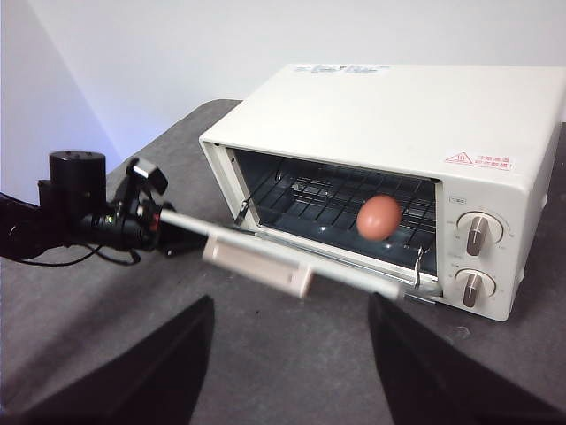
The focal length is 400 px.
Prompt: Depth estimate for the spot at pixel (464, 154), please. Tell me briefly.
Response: Approximately 34.0 cm.

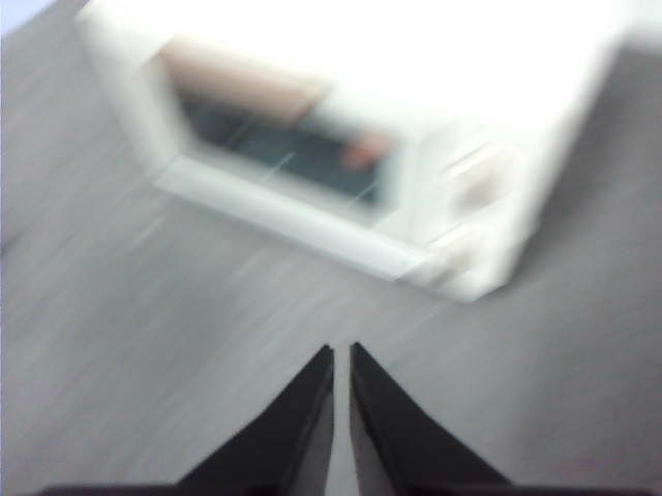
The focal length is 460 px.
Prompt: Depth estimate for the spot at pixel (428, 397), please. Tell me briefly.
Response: Approximately 37.7 cm.

